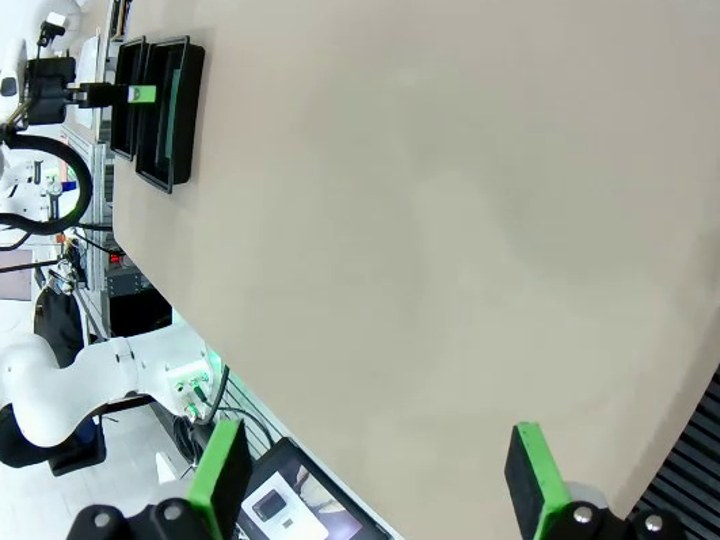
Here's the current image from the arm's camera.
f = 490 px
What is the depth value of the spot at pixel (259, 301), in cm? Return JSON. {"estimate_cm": 46.8}
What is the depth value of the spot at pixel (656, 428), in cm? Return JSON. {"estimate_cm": 20.4}
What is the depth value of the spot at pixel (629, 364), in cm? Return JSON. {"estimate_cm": 21.6}
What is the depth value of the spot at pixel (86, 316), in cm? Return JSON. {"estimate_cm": 178.0}
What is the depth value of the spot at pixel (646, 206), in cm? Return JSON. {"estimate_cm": 20.3}
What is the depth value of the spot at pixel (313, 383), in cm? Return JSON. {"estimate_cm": 41.8}
